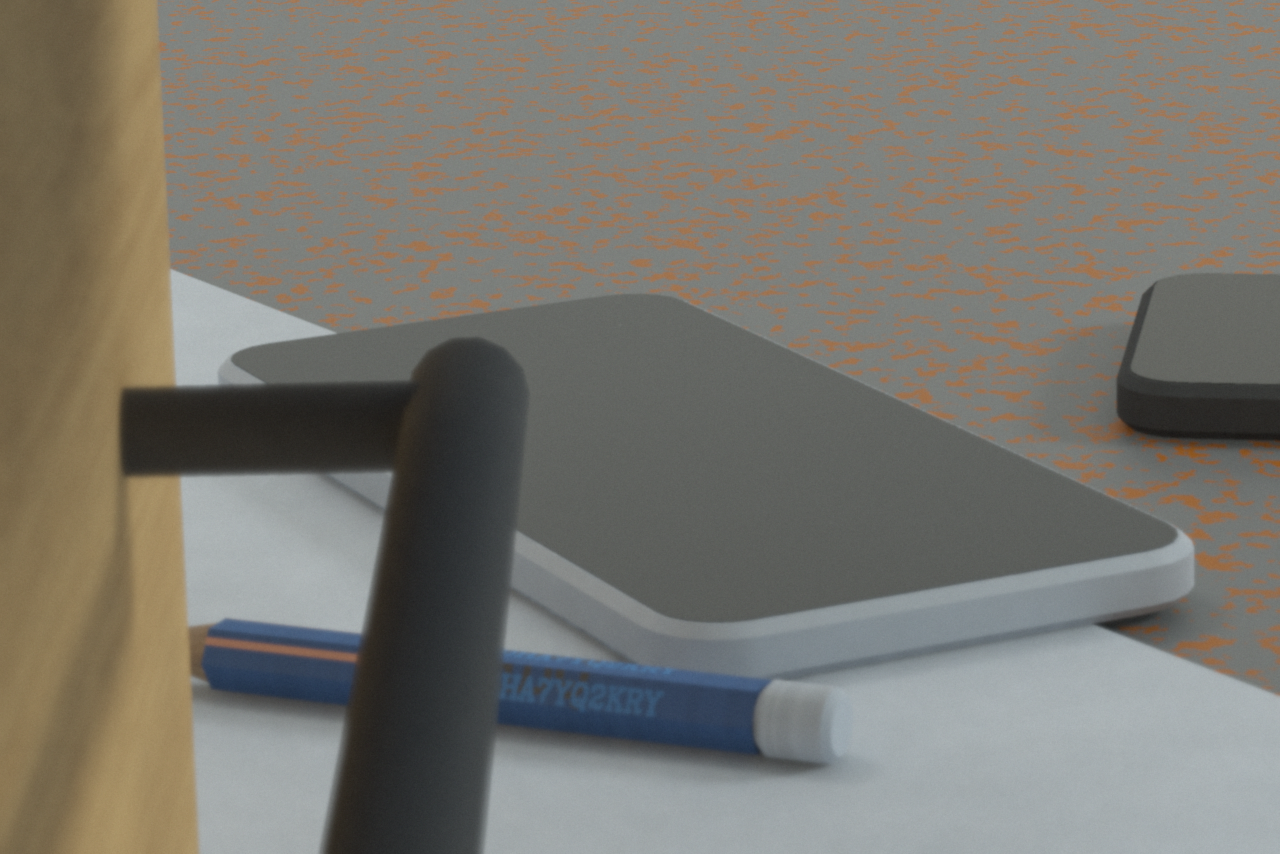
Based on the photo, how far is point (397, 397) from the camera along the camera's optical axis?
0.434 meters

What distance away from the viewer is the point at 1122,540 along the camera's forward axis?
0.628 m

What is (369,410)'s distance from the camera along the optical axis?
1.422 feet

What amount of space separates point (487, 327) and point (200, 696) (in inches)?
5.89

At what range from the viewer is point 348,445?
43.3cm

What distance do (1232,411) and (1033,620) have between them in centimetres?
9.9

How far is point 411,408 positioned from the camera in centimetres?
43.0

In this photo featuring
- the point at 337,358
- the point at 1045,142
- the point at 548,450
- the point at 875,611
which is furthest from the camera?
the point at 1045,142

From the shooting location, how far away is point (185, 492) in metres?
0.689

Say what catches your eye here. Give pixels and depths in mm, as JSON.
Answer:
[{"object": "phone", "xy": [761, 497], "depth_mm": 650}]

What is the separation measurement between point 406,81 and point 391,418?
0.542m

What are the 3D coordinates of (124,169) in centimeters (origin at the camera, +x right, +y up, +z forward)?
(-4.6, 2.3, 44.2)

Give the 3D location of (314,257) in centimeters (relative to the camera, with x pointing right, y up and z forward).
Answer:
(-5.4, 2.8, 82.9)

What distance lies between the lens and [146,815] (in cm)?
44.9

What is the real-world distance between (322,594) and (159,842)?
18.3 cm

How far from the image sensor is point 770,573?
617 mm

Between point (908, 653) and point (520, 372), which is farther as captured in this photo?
point (908, 653)
